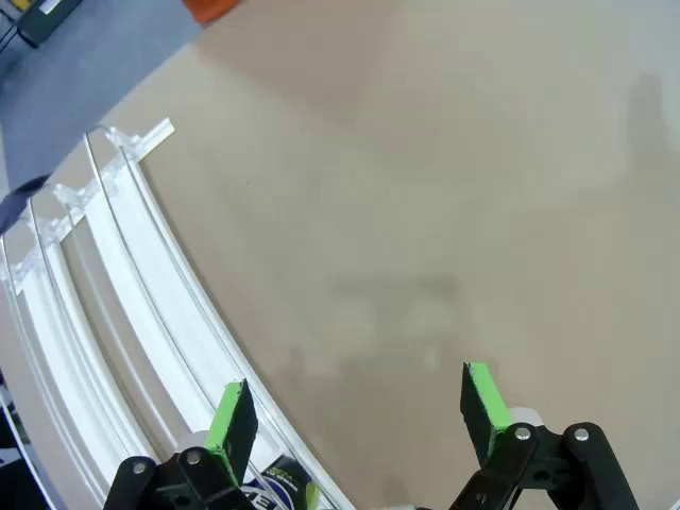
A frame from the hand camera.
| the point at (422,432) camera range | 9.1 inches. |
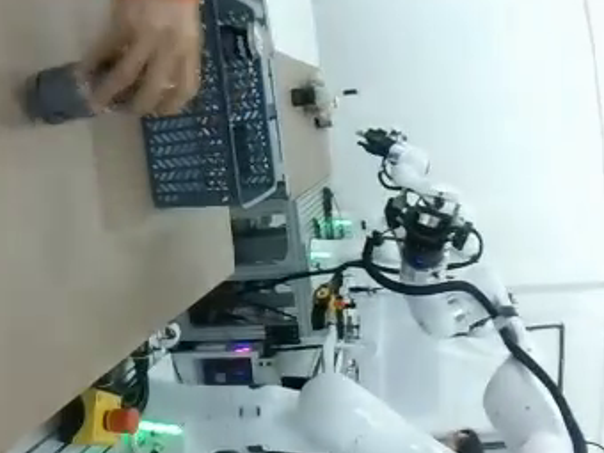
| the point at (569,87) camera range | 158.9 inches. |
